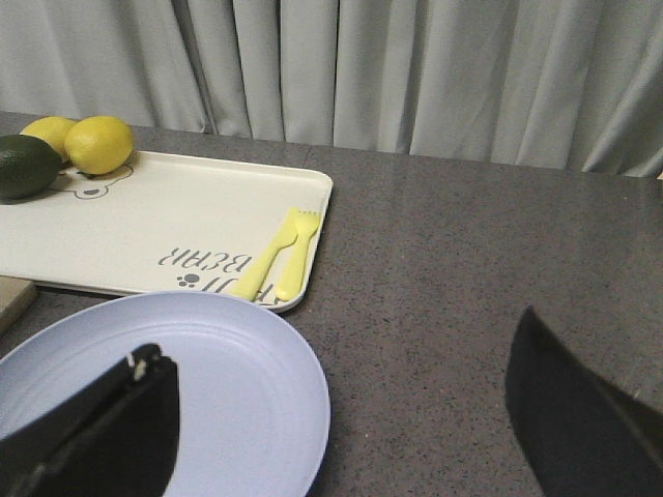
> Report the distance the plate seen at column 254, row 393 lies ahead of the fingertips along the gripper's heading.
roughly 20.1 cm
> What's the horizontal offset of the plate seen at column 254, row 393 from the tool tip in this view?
left by 5.7 cm
